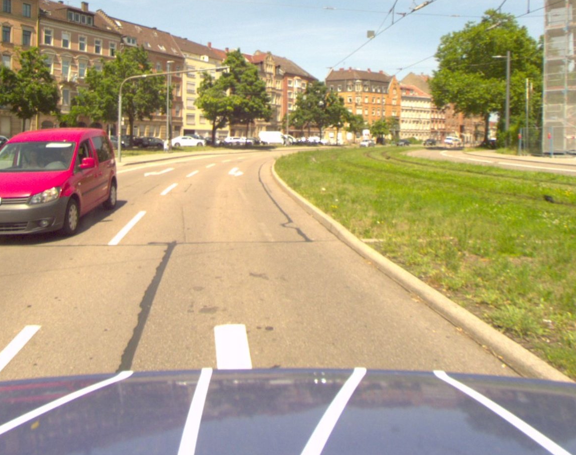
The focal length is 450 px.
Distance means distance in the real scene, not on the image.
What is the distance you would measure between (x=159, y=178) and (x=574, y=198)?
13.5 metres

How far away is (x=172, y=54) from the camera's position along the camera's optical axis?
67674 mm

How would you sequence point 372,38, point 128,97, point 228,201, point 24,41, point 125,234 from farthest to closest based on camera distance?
point 24,41
point 128,97
point 372,38
point 228,201
point 125,234

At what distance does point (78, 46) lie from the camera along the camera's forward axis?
52442 mm

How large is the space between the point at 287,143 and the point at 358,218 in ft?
204

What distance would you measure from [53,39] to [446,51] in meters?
49.6

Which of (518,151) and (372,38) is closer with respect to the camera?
(372,38)

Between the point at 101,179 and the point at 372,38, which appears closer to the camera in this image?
the point at 101,179

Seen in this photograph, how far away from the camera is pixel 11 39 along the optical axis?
44.6m

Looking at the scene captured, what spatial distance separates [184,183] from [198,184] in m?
0.70

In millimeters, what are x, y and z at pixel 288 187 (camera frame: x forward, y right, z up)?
(13727, -93, 1189)

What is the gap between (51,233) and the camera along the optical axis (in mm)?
6395

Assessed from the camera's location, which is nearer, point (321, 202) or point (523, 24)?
point (321, 202)

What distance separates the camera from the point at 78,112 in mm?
53037

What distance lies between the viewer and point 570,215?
10.1 metres

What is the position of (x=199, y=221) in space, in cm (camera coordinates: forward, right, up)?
(912, -184, 12)

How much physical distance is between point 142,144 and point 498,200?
4348 centimetres

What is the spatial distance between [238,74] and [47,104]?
2747cm

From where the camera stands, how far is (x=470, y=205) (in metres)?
10.1

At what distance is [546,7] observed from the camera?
101ft

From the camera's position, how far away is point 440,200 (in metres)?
10.9

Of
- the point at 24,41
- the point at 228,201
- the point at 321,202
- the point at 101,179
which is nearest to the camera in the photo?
the point at 101,179

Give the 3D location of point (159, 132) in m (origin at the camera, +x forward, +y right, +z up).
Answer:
(68.50, -20.78, 14.83)
